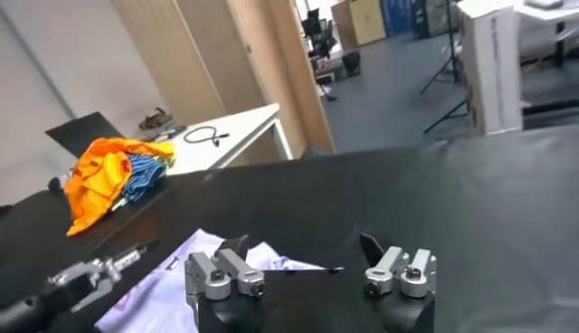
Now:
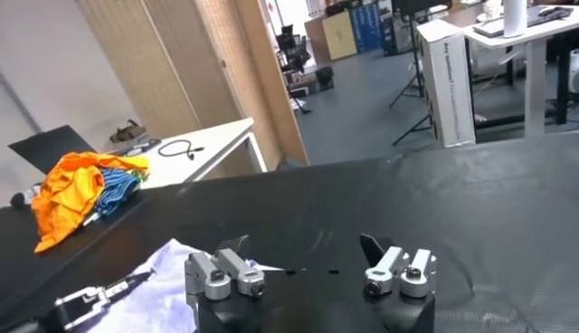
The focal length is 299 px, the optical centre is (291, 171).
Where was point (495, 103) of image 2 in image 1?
[540, 87]
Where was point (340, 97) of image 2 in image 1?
[368, 83]
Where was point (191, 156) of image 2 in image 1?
[216, 143]
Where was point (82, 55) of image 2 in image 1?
[113, 44]
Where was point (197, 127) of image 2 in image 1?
[223, 113]
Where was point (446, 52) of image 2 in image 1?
[493, 29]
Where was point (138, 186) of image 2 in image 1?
[164, 173]
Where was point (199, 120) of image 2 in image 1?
[224, 107]
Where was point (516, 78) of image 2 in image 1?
[567, 59]
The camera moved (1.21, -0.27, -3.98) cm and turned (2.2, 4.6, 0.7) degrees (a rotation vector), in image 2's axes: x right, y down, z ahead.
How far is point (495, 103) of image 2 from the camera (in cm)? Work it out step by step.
In image 1: (540, 87)
Lens distortion: small
Corrected for the turn = (540, 87) rotated by (-2.2, -4.6, -0.7) degrees = (499, 101)
Disparity in x = 499 - 495 = 4 px, too small to triangulate
Depth by eye ≈ 248.7 cm
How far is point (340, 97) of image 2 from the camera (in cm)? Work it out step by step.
In image 1: (368, 83)
Lens distortion: small
Corrected for the turn = (368, 83) rotated by (-2.2, -4.6, -0.7) degrees = (341, 96)
Disparity in x = 341 - 340 = 1 px, too small to triangulate
Depth by eye ≈ 433.3 cm
